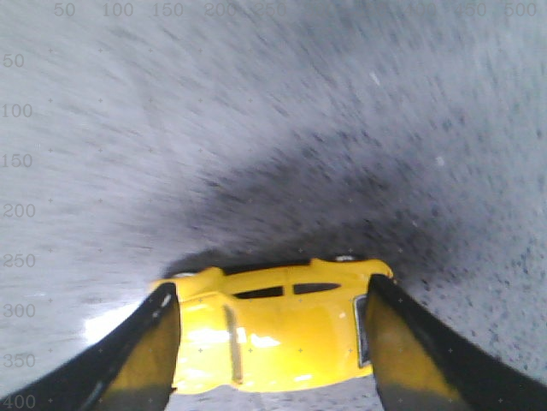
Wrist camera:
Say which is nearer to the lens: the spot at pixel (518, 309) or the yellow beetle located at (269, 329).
yellow beetle located at (269, 329)

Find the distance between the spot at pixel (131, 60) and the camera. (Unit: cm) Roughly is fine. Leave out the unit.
18

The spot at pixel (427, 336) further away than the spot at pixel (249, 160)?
No.

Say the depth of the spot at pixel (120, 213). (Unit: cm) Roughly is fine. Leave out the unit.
19

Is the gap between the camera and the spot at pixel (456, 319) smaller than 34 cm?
Yes.

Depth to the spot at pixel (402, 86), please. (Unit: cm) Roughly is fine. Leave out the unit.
18

